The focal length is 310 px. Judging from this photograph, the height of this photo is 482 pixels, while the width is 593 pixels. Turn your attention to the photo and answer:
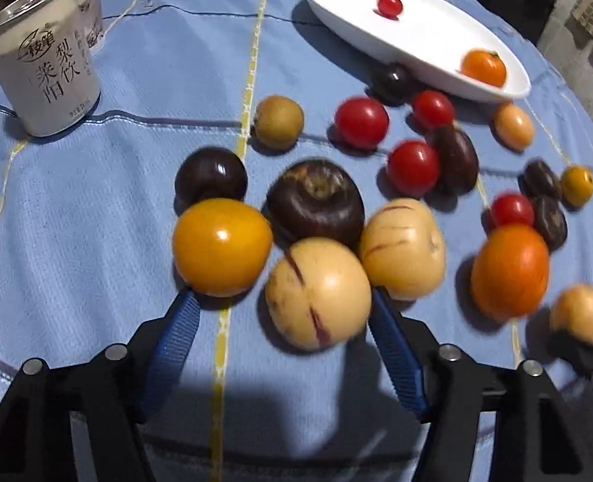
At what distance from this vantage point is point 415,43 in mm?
250

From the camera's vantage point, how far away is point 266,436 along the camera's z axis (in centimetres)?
10.6

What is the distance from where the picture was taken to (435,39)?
10.51 inches

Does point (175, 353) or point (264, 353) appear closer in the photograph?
point (175, 353)

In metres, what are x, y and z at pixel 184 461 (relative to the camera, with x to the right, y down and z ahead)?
(-0.044, 0.090, 0.095)

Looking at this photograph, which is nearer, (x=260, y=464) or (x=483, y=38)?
(x=260, y=464)

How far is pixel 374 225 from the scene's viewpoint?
0.119 metres

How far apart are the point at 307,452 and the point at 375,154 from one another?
160 millimetres

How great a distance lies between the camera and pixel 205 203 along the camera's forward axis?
0.109m

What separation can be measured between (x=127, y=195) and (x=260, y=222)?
0.080m

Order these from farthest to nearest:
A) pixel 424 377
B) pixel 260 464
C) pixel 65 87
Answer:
1. pixel 65 87
2. pixel 260 464
3. pixel 424 377

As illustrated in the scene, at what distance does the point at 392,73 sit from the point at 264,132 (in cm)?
10.9

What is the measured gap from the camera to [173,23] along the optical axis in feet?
0.706

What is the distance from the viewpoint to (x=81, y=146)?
5.82 inches

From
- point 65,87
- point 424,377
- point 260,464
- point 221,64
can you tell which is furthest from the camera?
point 221,64

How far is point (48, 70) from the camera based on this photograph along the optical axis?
4.25 inches

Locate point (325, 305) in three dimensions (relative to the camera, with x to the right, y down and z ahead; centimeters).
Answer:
(1.0, 2.1, 10.0)

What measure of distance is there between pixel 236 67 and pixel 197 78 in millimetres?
30

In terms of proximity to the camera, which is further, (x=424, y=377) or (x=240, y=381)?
(x=240, y=381)

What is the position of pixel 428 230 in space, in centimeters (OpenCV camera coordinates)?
(5.4, -0.4, 11.6)

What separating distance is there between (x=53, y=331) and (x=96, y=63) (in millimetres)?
208

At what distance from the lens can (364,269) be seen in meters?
0.119

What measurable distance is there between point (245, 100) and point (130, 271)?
0.124 metres
